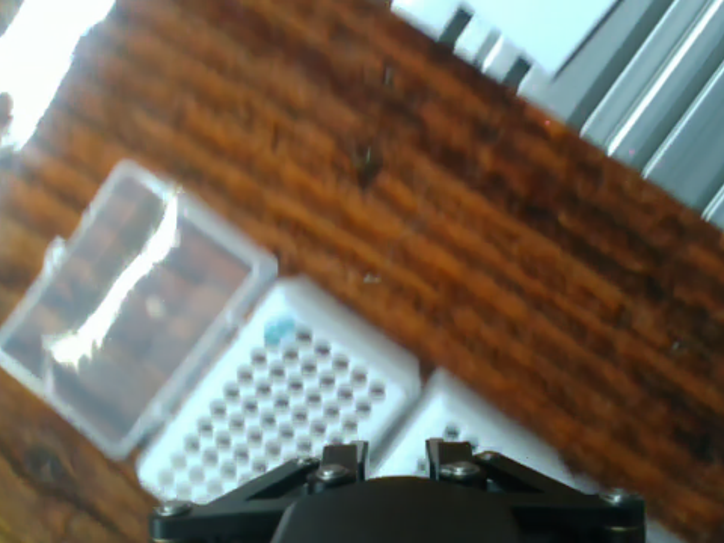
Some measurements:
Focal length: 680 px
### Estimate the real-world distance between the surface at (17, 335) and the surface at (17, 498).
Best guess: 9.8 centimetres.

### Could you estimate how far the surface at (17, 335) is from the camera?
About 37.5 centimetres.

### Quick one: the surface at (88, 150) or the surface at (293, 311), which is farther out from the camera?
The surface at (88, 150) sits farther back.

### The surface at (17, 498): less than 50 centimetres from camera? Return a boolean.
True

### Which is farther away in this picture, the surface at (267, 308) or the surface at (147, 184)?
The surface at (147, 184), by depth.

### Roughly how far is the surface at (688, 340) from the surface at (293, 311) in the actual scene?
About 20.9 centimetres apart.

